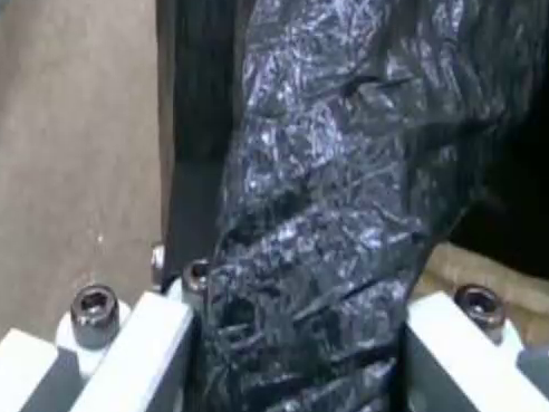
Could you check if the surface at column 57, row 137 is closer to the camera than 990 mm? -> Yes.
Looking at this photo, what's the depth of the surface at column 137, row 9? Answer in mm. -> The surface at column 137, row 9 sits 534 mm from the camera.
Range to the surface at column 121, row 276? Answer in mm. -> Seen from the camera, the surface at column 121, row 276 lies at a depth of 452 mm.
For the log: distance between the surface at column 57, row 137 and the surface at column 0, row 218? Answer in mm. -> Measured point to point, the surface at column 57, row 137 and the surface at column 0, row 218 are 74 mm apart.
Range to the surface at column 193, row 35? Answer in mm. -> In this image, the depth of the surface at column 193, row 35 is roughly 137 mm.
